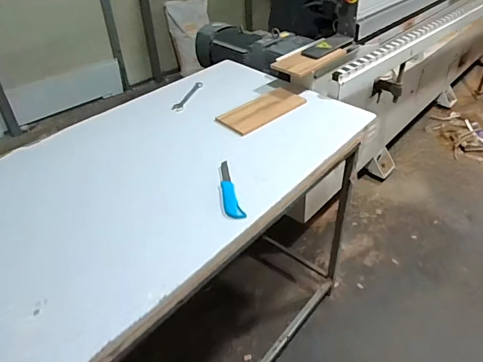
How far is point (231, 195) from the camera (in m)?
0.985
